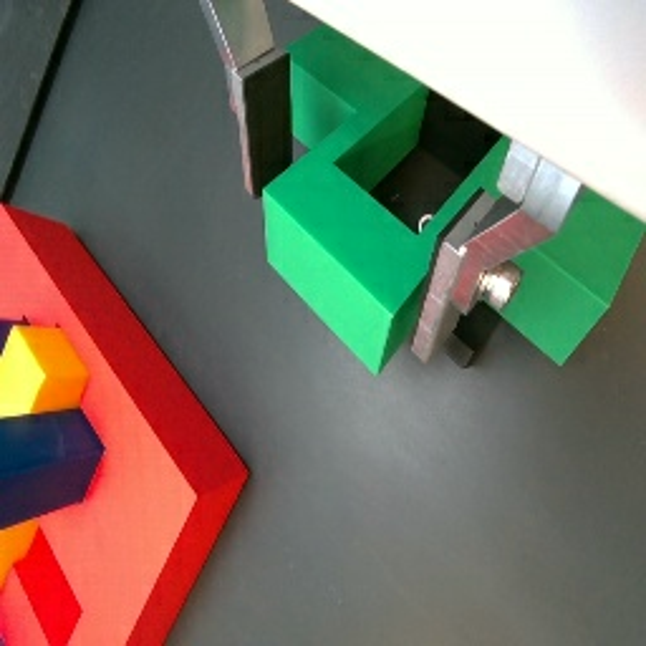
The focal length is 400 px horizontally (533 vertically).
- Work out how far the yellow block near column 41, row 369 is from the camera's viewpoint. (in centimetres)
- Approximately 21.6 cm.
